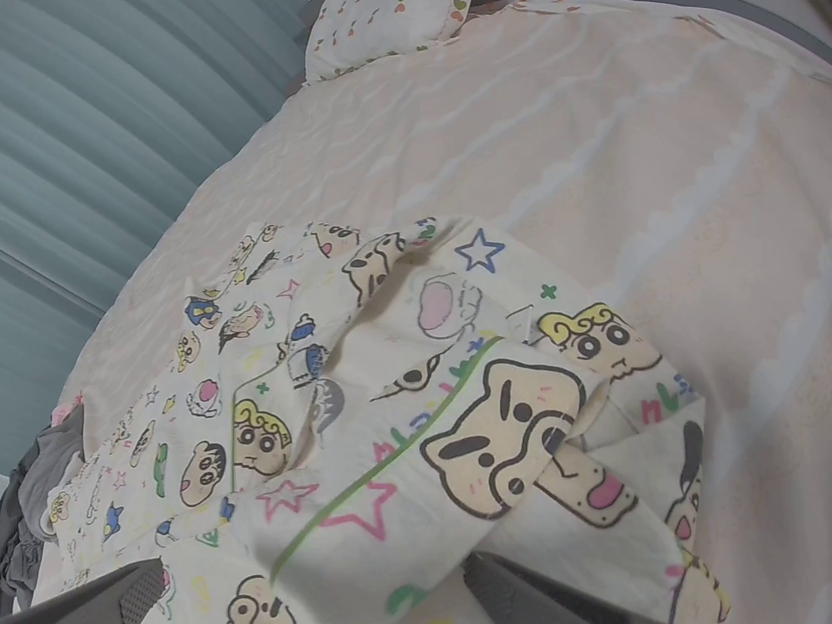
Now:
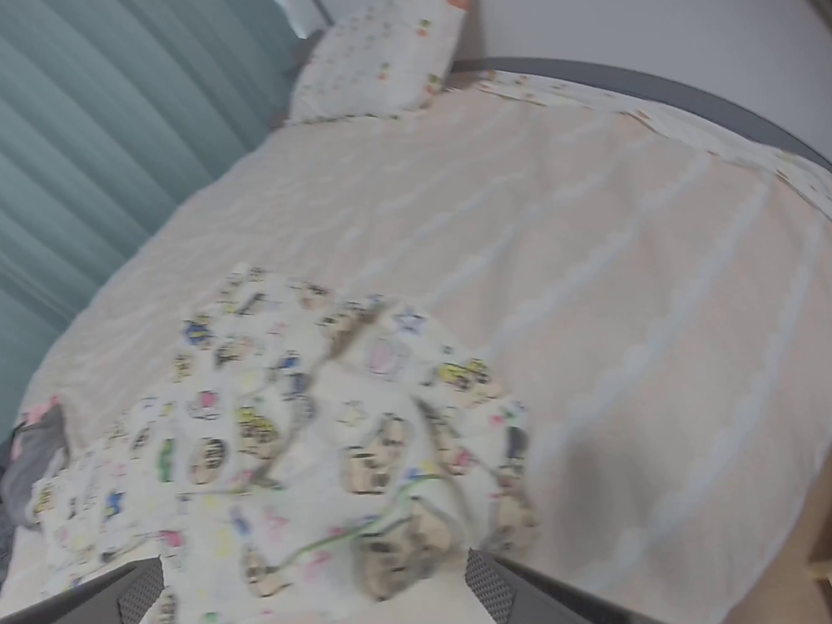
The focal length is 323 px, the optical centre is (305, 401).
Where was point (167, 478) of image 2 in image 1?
[162, 493]
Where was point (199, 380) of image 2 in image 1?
[201, 367]
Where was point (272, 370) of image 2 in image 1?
[282, 345]
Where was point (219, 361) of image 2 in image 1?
[222, 342]
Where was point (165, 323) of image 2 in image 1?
[176, 304]
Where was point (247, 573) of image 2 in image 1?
out of view
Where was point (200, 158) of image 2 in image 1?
[219, 138]
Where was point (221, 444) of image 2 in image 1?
[219, 451]
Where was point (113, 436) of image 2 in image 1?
[118, 439]
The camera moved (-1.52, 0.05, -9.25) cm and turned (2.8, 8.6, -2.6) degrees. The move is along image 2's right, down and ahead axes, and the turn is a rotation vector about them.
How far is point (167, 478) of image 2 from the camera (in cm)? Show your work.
Same point in image 1: (162, 493)
Lens distortion: too large to triangulate
Depth ≈ 32.6 cm
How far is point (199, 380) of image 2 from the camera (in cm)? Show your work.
Same point in image 1: (201, 367)
Lens distortion: small
With the camera's turn undone = (201, 367) rotated by (-2.8, -8.6, 2.6) degrees = (146, 375)
Parallax in x = 146 - 199 = -53 px
Pixels from centre = 146 - 305 = -159 px
Depth = (focal length * move right - pixels from centre * move ahead) / parallax = (323 * (-1.52) - (-159) * (-9.25)) / (-53) = (-490.96 - 1470.75) / (-53) = -1961.71 / (-53) = 37.0 cm
